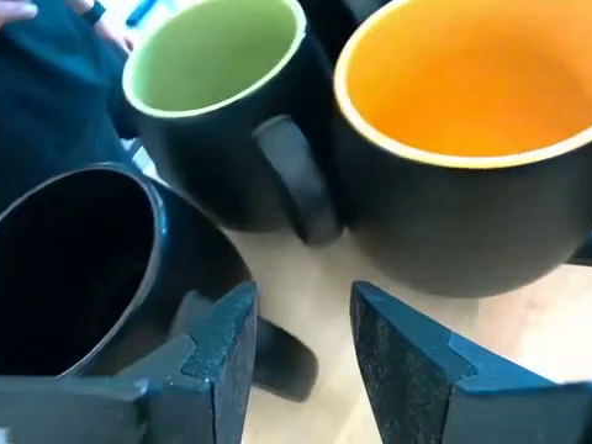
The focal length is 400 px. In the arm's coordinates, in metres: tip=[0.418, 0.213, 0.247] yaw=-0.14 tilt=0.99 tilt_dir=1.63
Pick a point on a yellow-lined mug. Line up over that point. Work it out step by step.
Yellow-lined mug: pixel (492, 88)
Going straight down, the gripper lands at: (351, 382)
Offset right in the image ≈ 0.079 m
Offset up in the image ≈ 0.088 m
Image right, in the arm's axes = (cos(yaw), sin(yaw)) = (cos(-0.14), sin(-0.14)) = (0.990, -0.140)
Image up, in the arm's axes = (-sin(yaw), cos(yaw)) = (0.140, 0.990)
Move = offset right × image right + offset up × image up = 0.079 × (0.990, -0.140) + 0.088 × (0.140, 0.990) = (0.091, 0.076) m
New position = tip + move = (0.418, 0.213) + (0.091, 0.076) = (0.509, 0.289) m
Distance to move = √(0.091² + 0.076²) = 0.119 m
Already lined up (within 0.02 m)? 0.119 ≥ 0.02, so no
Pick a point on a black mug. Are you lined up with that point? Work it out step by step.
Black mug: pixel (227, 72)
Going straight down, the gripper lands at: (351, 382)
Offset right in the image ≈ -0.033 m
Offset up in the image ≈ 0.136 m
Image right, in the arm's axes = (cos(yaw), sin(yaw)) = (cos(-0.14), sin(-0.14)) = (0.990, -0.140)
Image up, in the arm's axes = (-sin(yaw), cos(yaw)) = (0.140, 0.990)
Move = offset right × image right + offset up × image up = -0.033 × (0.990, -0.140) + 0.136 × (0.140, 0.990) = (-0.014, 0.139) m
New position = tip + move = (0.418, 0.213) + (-0.014, 0.139) = (0.404, 0.352) m
Distance to move = √((-0.014)² + 0.139²) = 0.140 m
Lined up (within 0.02 m)? 0.140 ≥ 0.02, so no
